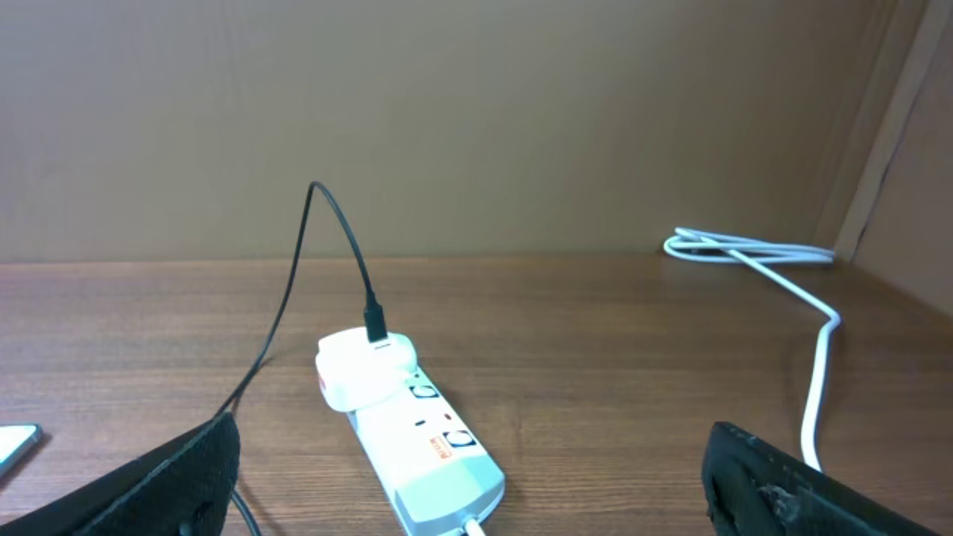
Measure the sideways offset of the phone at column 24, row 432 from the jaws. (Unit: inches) 12.5 to the left
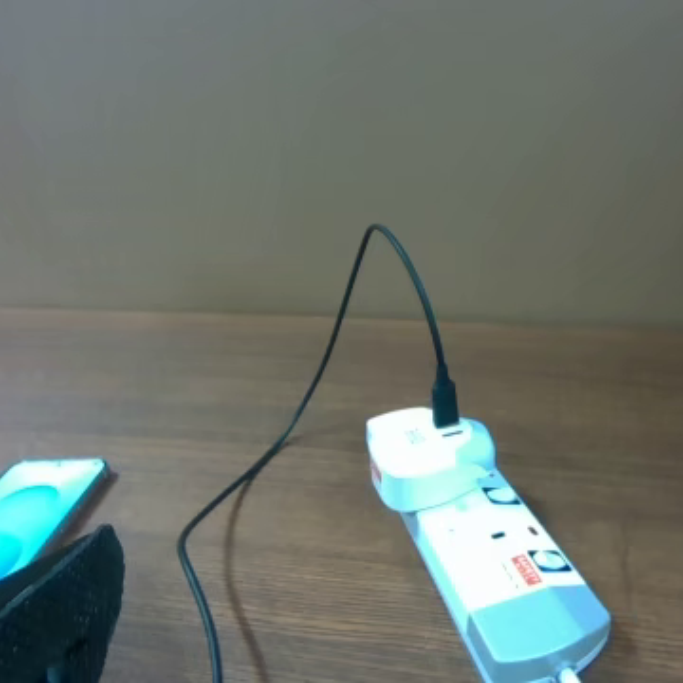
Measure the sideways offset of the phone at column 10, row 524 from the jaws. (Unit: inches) 9.7 to the left
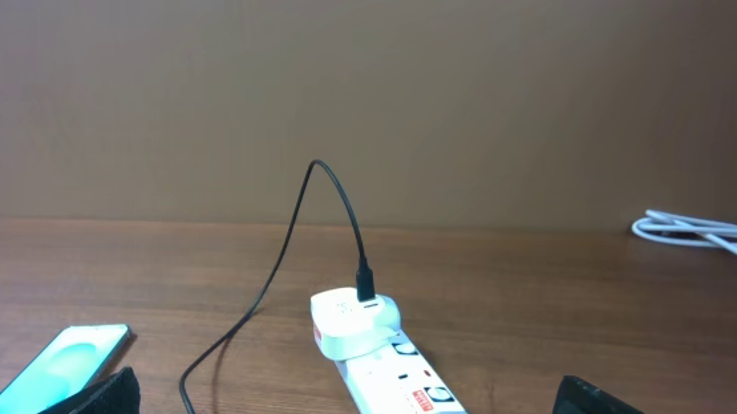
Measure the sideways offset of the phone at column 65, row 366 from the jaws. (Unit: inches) 9.6 to the left
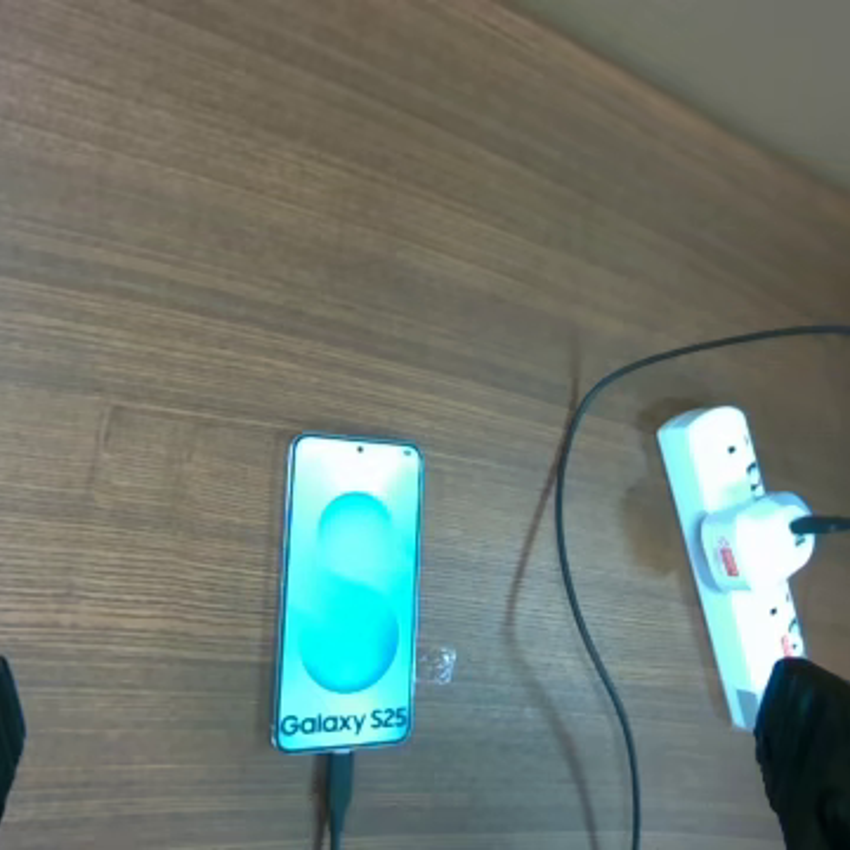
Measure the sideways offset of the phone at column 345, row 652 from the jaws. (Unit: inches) 1.0 to the left
